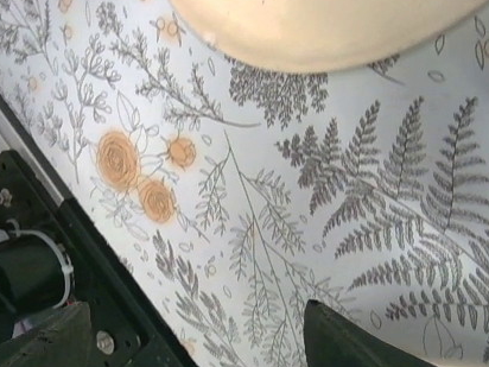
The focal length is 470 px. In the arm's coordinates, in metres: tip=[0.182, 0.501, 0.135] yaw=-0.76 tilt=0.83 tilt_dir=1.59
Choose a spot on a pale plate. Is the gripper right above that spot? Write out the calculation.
Pale plate: pixel (302, 17)
Spot straight below the gripper: (336, 235)
Error right in the picture ≈ -0.023 m
Error up in the picture ≈ 0.101 m
Picture right, in the arm's axes = (cos(yaw), sin(yaw)) = (cos(-0.76), sin(-0.76)) = (0.725, -0.689)
Picture up, in the arm's axes = (-sin(yaw), cos(yaw)) = (0.689, 0.725)
Move = error right × picture right + error up × picture up = -0.023 × (0.725, -0.689) + 0.101 × (0.689, 0.725) = (0.053, 0.089) m
Target = tip + move = (0.182, 0.501) + (0.053, 0.089) = (0.235, 0.590) m
Distance to move = √(0.053² + 0.089²) = 0.104 m
Lined up (within 0.02 m)? 0.104 ≥ 0.02, so no
